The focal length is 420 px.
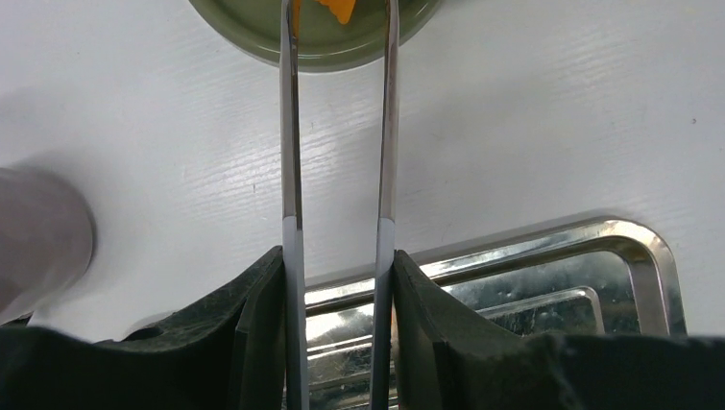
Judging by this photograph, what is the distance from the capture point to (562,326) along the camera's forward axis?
0.252m

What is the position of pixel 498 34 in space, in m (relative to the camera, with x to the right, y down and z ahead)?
(0.076, -0.096, 0.234)

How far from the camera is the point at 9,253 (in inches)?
7.45

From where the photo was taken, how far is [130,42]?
240mm

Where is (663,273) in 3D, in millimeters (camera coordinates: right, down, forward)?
(173, 39, 239)

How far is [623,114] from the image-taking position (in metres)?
0.237

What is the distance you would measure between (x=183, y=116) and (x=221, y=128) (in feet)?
0.077

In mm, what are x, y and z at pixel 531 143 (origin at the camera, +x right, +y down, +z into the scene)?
(97, -35, 241)

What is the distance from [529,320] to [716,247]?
11.6 centimetres

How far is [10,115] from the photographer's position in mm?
248

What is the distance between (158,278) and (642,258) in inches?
11.42

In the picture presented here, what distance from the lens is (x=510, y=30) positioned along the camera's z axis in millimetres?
234

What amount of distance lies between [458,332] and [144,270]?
239 mm

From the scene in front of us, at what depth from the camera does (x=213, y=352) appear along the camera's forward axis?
0.064 metres

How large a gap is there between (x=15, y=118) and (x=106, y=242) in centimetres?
9.2

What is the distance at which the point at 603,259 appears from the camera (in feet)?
0.805

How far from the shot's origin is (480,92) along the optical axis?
238 millimetres

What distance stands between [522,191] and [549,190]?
1.6 centimetres
